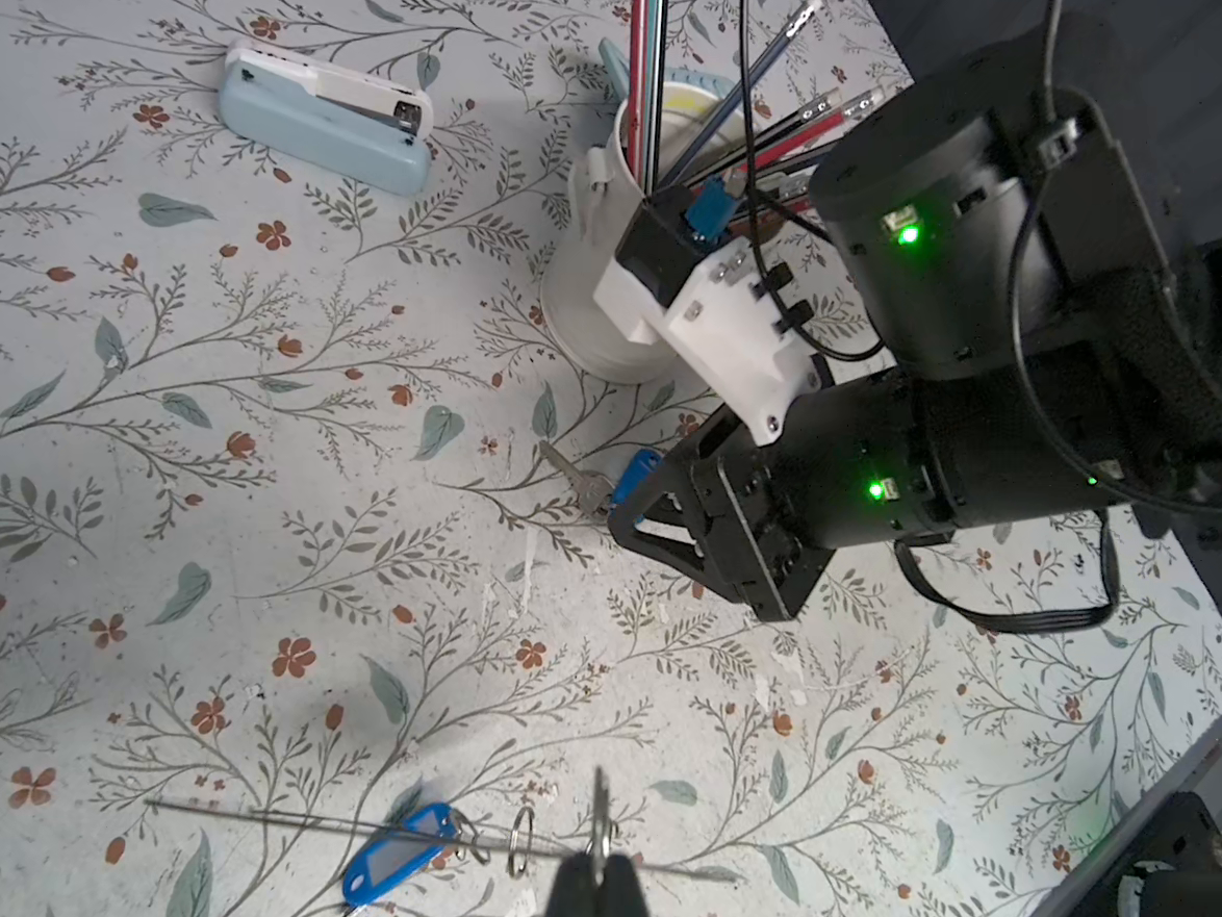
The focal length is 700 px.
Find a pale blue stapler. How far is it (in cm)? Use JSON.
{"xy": [337, 118], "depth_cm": 36.1}
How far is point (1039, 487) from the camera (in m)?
0.207
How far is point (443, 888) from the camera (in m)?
0.289
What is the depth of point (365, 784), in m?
0.291
